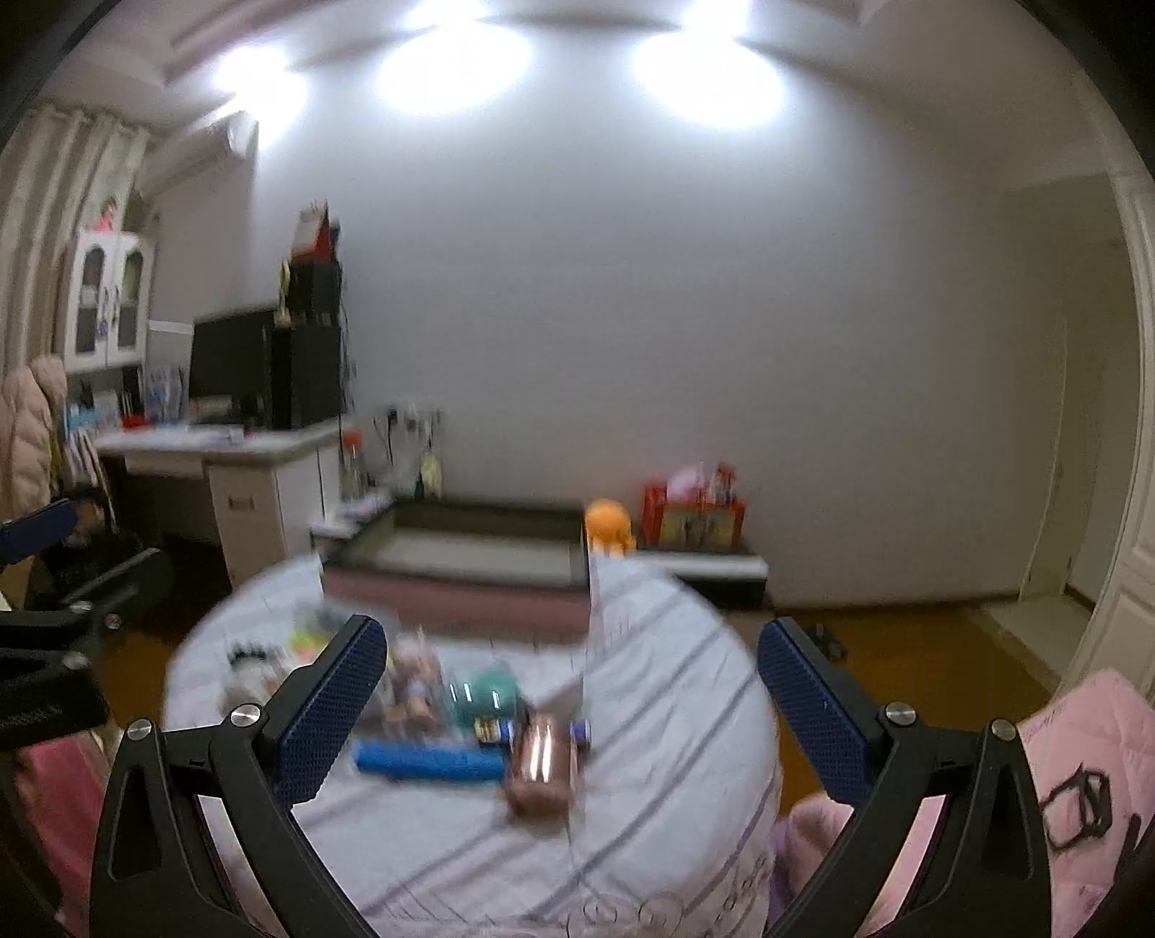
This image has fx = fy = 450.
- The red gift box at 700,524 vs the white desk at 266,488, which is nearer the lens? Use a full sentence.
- Checking the red gift box at 700,524 against the white desk at 266,488, the one with less depth is the white desk.
